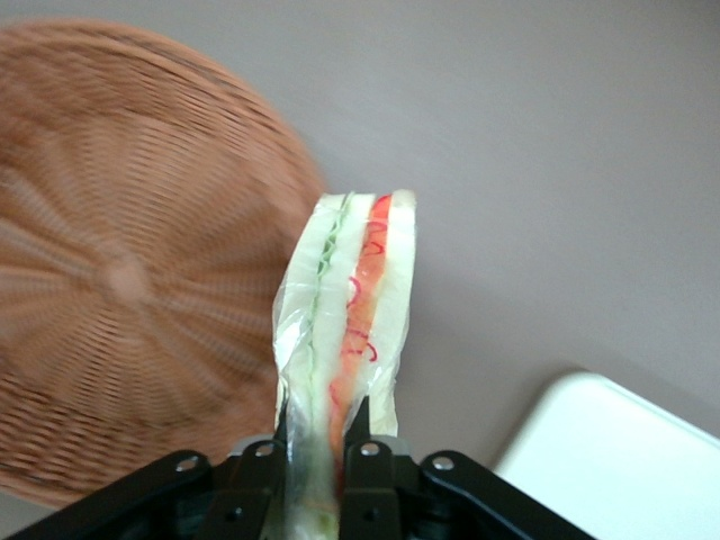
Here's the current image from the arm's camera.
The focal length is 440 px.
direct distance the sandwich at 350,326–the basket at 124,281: 221 mm
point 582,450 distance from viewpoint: 332 mm
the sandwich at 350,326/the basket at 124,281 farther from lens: the basket
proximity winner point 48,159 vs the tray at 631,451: point 48,159
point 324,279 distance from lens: 150 mm
